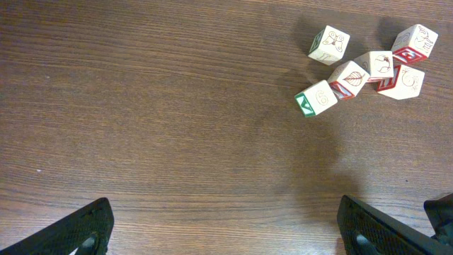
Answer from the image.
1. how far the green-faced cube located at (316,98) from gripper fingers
20.1 centimeters from the fingertips.
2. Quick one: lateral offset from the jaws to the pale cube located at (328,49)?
Looks like 11.5 centimeters to the right.
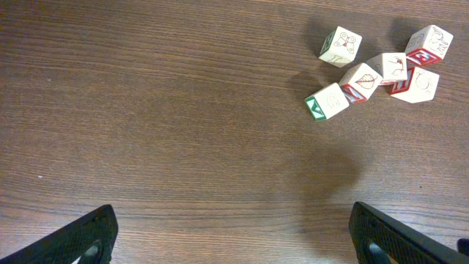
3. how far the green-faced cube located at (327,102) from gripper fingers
20.2 centimeters from the fingertips.
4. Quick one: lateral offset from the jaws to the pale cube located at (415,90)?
Looks like 20.3 centimeters to the right.
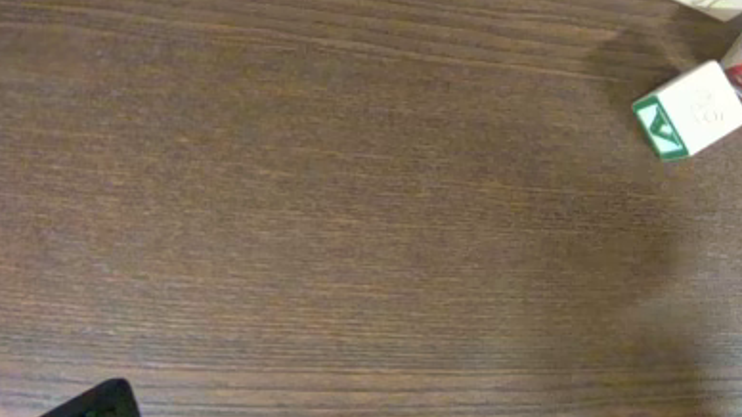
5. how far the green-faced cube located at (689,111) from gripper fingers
20.1 centimeters from the fingertips.
